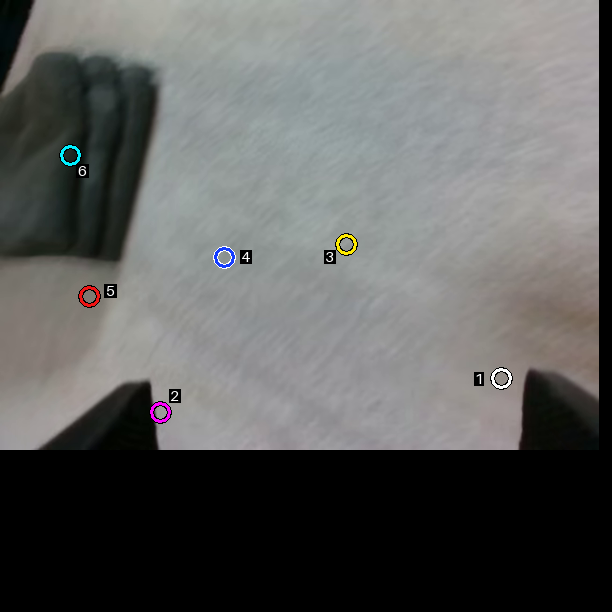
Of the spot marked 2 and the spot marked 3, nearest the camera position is the spot marked 3.
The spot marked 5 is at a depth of 0.471 metres.
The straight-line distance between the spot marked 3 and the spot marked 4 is 0.097 metres.
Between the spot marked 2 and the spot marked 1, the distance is 0.242 metres.
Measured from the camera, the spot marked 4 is 0.405 metres away.
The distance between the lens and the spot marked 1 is 0.298 metres.
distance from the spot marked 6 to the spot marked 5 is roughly 0.117 metres
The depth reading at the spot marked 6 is 0.432 metres.
